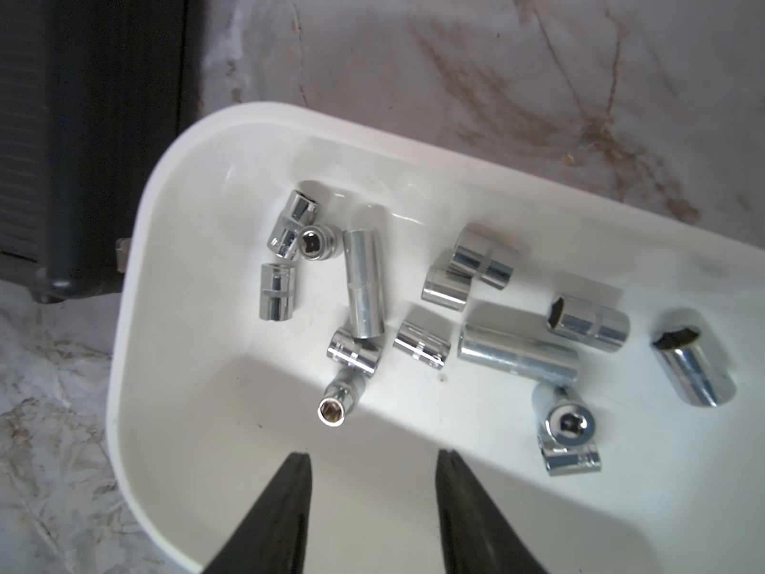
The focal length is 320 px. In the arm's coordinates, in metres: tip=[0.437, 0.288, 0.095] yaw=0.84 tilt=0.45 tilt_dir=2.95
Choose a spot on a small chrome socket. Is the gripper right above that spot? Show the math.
Small chrome socket: at (596, 325)
Spot straight below the gripper: (410, 379)
Error right in the picture ≈ 0.078 m
Error up in the picture ≈ 0.032 m
Picture right, in the arm's axes = (cos(yaw), sin(yaw)) = (cos(0.84), sin(0.84)) = (0.667, 0.745)
Picture up, in the arm's axes = (-sin(yaw), cos(yaw)) = (-0.745, 0.667)
Move = error right * picture right + error up * picture up = 0.078 * (0.667, 0.745) + 0.032 * (-0.745, 0.667) = (0.028, 0.079) m
New position = tip + move = (0.437, 0.288) + (0.028, 0.079) = (0.465, 0.367) m
Distance to move = sqrt(0.028^2 + 0.079^2) = 0.084 m
Lined up (within 0.02 m)? 0.084 >= 0.02, so no
